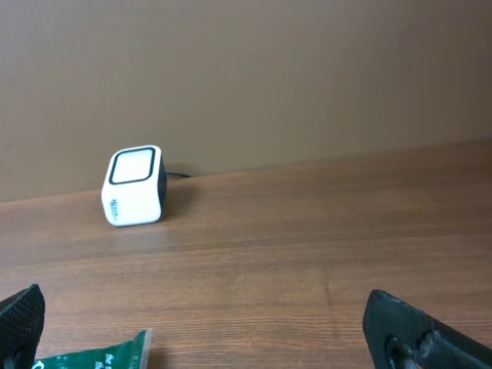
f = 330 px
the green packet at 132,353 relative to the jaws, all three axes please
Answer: Left 2.5 inches / down 7.2 inches / forward 5.0 inches
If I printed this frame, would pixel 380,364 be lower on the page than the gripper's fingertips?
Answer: Yes
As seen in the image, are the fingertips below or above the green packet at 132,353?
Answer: Above
